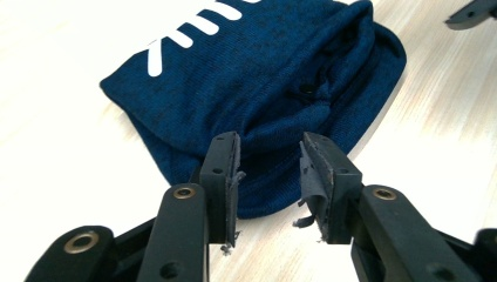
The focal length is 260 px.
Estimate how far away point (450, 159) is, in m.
0.191
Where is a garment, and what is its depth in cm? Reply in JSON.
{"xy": [294, 72], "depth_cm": 17.3}
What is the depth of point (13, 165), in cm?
20.1
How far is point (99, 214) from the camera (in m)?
0.181
